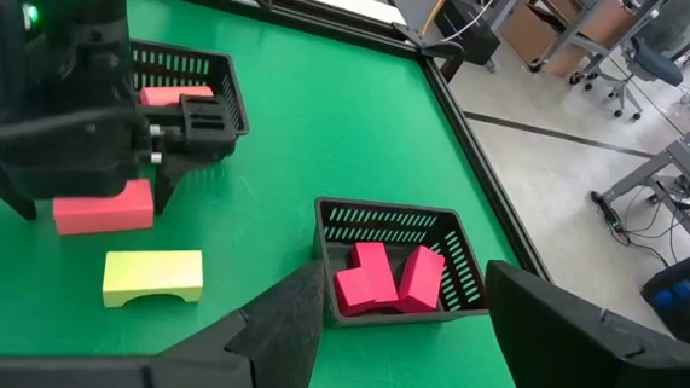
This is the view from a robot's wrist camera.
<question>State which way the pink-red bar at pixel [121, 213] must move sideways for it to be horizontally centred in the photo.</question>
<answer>right</answer>
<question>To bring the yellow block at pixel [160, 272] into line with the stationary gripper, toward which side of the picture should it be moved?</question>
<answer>right</answer>
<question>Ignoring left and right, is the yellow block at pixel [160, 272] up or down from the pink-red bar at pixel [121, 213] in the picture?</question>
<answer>down</answer>
